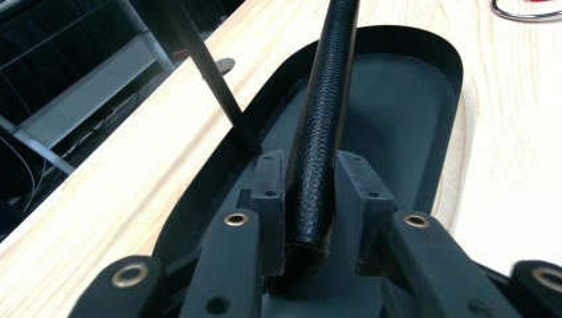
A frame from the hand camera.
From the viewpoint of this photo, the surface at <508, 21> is 10.2 in away.
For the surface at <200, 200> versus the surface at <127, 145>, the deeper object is the surface at <127, 145>.
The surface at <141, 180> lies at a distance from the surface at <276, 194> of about 9.6 in.
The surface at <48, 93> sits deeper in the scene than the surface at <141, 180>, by 40.4 in.
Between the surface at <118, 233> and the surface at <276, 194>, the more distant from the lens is the surface at <118, 233>.
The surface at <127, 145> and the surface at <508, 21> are 16.1 in apart.
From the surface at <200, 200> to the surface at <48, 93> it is 59.9 in.
